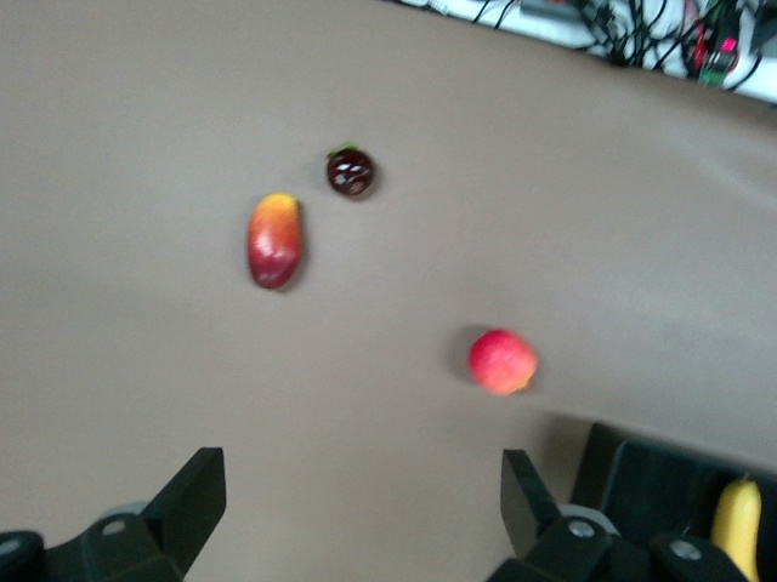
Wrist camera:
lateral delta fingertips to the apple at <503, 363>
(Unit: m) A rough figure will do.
0.14 m right
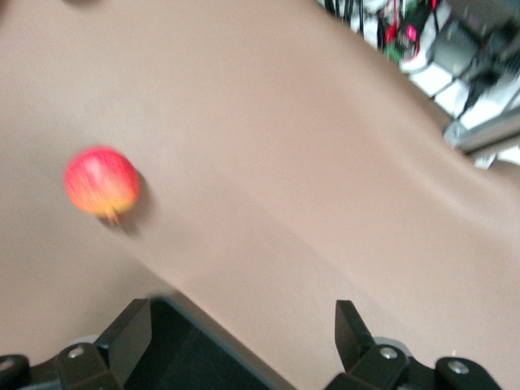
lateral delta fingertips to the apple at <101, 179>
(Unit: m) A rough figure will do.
0.16 m left
